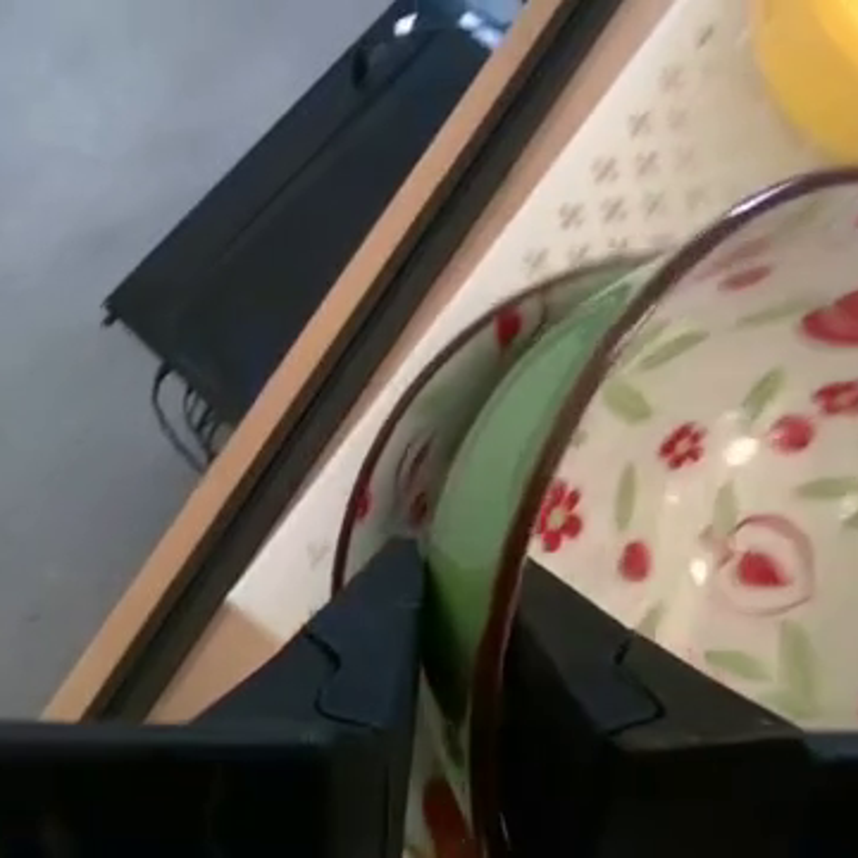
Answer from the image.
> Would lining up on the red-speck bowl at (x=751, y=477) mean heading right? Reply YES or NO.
YES
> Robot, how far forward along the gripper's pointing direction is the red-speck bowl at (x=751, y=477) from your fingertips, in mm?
Approximately 34 millimetres.
